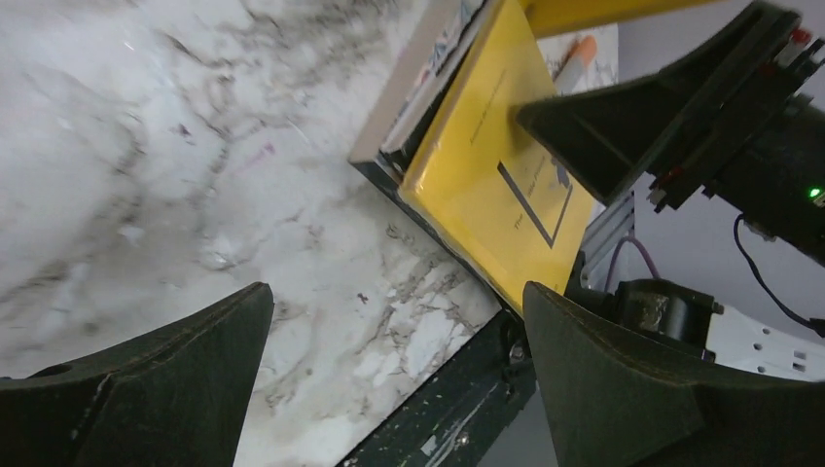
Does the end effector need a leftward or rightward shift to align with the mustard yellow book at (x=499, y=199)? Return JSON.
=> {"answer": "right"}
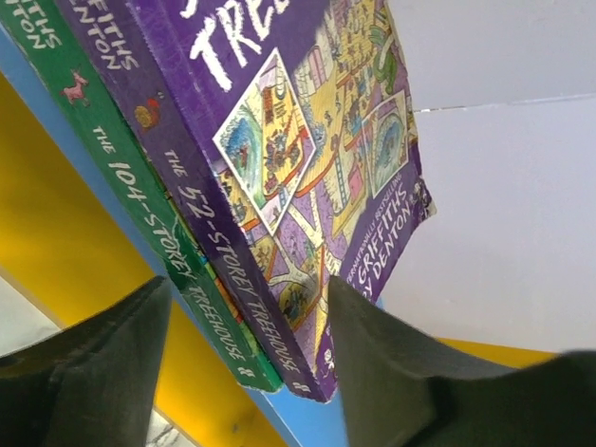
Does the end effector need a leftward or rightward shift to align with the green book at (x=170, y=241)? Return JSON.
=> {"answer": "left"}
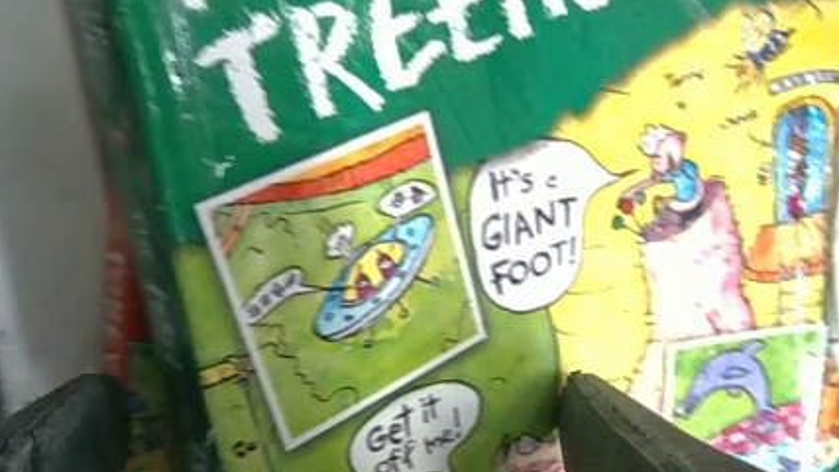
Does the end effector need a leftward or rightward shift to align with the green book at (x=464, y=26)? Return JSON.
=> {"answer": "right"}
